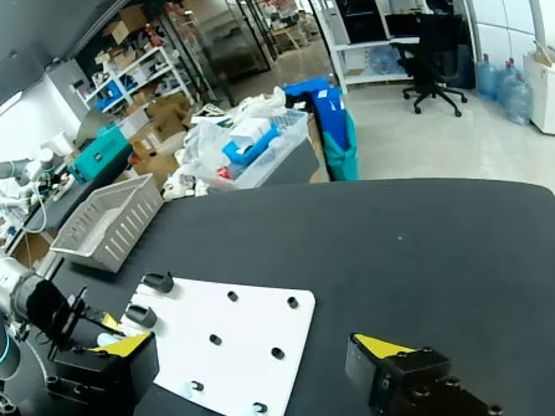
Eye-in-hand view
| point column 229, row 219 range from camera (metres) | 0.45 |
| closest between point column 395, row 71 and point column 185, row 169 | point column 185, row 169 |
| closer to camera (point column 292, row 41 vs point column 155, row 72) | point column 155, row 72 |
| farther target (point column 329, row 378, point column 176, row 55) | point column 176, row 55 |
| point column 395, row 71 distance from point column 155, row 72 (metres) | 3.10 |
